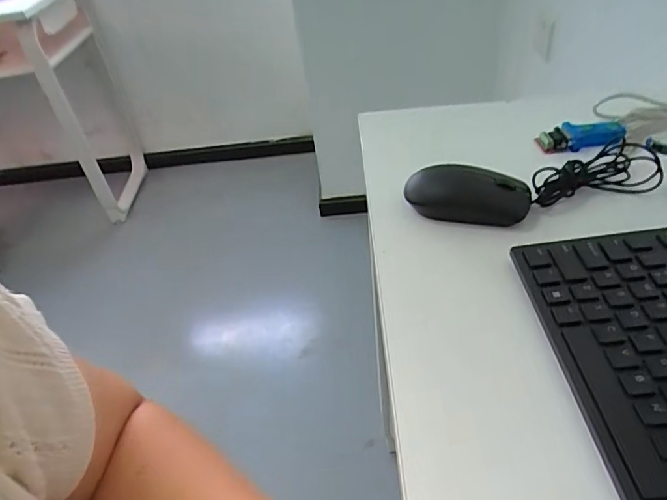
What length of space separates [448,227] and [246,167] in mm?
1587

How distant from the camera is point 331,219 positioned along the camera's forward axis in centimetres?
162.3

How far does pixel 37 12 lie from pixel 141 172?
601 mm

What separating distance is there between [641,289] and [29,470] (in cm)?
37.9

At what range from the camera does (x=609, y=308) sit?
341mm

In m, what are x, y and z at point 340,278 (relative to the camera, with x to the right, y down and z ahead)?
(0.027, 0.104, 1.833)

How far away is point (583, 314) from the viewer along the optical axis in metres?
0.341

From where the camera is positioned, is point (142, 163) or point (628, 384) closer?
point (628, 384)

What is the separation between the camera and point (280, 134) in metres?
1.839

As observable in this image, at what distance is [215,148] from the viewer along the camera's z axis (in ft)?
6.107

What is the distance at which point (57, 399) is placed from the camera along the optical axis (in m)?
0.236

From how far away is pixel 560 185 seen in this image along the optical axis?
17.76 inches

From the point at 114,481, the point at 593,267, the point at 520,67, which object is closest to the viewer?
the point at 114,481

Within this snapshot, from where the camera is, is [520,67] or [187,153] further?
[187,153]

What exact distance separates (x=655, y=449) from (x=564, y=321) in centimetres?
9.3

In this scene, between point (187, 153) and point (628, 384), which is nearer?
point (628, 384)

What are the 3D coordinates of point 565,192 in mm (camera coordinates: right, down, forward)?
(209, -52, 453)

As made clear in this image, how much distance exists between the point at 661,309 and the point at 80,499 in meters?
0.374

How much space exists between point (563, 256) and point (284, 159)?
157.9cm

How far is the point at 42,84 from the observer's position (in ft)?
4.837

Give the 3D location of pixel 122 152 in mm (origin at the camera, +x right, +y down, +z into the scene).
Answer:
(-796, -367, 1857)

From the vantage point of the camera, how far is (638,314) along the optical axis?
1.097 feet

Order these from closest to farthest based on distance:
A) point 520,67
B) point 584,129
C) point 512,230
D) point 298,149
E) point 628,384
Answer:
point 628,384 < point 512,230 < point 584,129 < point 520,67 < point 298,149
